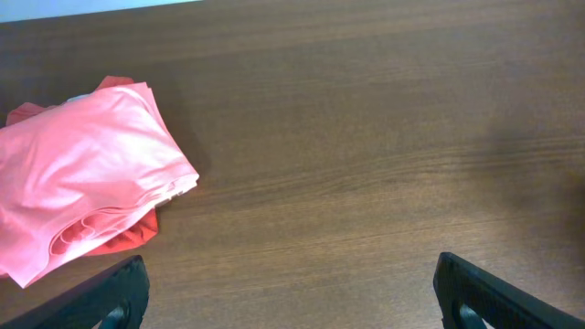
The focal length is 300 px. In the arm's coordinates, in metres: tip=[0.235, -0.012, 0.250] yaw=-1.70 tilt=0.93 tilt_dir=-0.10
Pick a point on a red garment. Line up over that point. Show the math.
Red garment: at (128, 235)
Where the gripper would land: (298, 302)
Error right in the picture ≈ -0.198 m
Error up in the picture ≈ 0.068 m
Picture right, in the arm's axes = (cos(yaw), sin(yaw)) = (cos(-1.70), sin(-1.70)) = (-0.129, -0.992)
Picture up, in the arm's axes = (-sin(yaw), cos(yaw)) = (0.992, -0.129)
Move = error right * picture right + error up * picture up = -0.198 * (-0.129, -0.992) + 0.068 * (0.992, -0.129) = (0.093, 0.188) m
Goal = tip + move = (0.235, -0.012) + (0.093, 0.188) = (0.328, 0.176) m
Length of the move = sqrt(0.093^2 + 0.188^2) = 0.210 m
Already lined up (within 0.02 m)? 0.210 >= 0.02, so no
